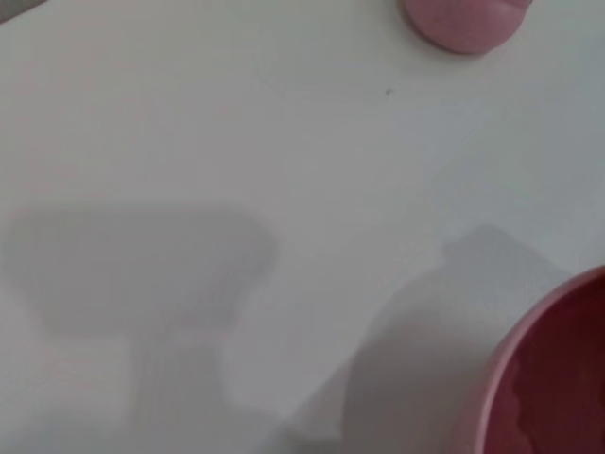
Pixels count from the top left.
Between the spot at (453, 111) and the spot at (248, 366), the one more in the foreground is the spot at (248, 366).
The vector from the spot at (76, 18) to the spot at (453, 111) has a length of 184 millimetres.
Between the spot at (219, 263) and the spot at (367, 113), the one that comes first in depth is the spot at (219, 263).
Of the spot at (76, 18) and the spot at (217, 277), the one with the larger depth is the spot at (76, 18).
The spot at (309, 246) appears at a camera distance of 241 millimetres.
